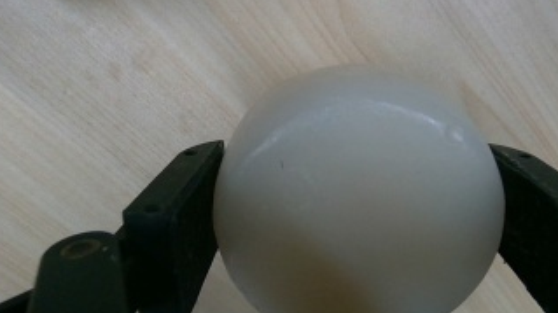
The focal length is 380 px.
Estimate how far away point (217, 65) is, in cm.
13.3
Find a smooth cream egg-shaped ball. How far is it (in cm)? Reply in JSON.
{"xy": [357, 210], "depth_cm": 7.8}
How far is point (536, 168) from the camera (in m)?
0.084
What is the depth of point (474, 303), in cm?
17.9
